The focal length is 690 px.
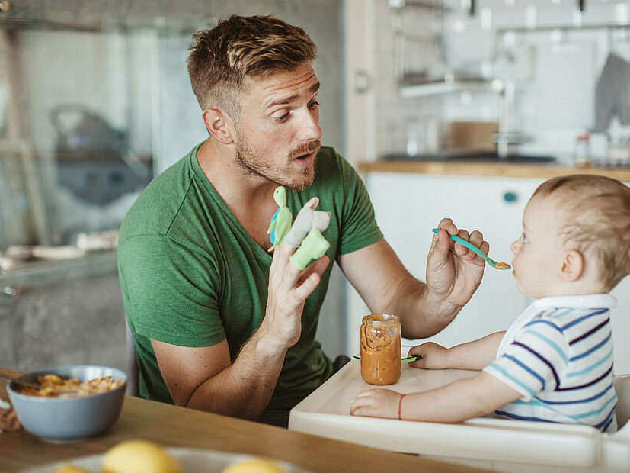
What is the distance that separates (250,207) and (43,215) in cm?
106

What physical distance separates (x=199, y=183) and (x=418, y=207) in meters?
1.74

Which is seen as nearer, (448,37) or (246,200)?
(246,200)

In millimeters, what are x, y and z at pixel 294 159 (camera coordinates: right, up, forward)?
(-43, 163, 1452)

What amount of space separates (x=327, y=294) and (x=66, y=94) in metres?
1.41

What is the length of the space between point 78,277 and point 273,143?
111 centimetres

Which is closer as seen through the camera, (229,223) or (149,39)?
(229,223)

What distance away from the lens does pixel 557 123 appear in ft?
11.7

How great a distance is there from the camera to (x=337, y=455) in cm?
74

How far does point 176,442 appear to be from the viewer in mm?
780

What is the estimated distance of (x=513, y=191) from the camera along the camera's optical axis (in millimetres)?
2772

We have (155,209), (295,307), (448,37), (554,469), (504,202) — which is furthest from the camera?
(448,37)

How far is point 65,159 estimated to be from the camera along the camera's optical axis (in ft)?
7.63

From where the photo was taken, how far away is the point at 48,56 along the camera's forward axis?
223 cm

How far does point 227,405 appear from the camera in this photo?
1251 millimetres

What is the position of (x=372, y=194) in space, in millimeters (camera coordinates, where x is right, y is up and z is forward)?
(269, 196, 3194)

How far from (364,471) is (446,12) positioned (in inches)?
137

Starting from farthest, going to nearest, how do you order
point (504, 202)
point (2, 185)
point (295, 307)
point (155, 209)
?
1. point (504, 202)
2. point (2, 185)
3. point (155, 209)
4. point (295, 307)

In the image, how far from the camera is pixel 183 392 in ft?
4.19

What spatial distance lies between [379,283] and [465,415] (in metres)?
0.72

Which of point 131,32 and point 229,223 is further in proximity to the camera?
point 131,32

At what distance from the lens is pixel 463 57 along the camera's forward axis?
371 centimetres

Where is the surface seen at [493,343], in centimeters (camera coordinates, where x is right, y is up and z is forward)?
(30, -18, 117)
